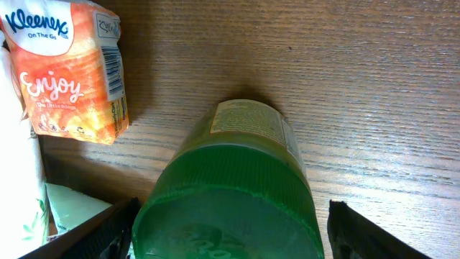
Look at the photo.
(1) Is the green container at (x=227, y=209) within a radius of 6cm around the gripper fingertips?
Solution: yep
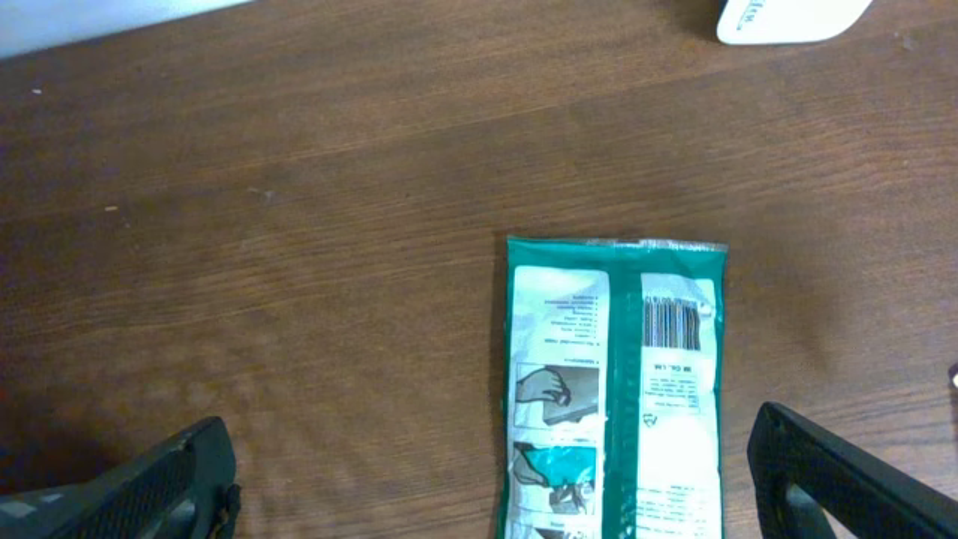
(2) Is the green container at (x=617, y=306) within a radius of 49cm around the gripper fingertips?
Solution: yep
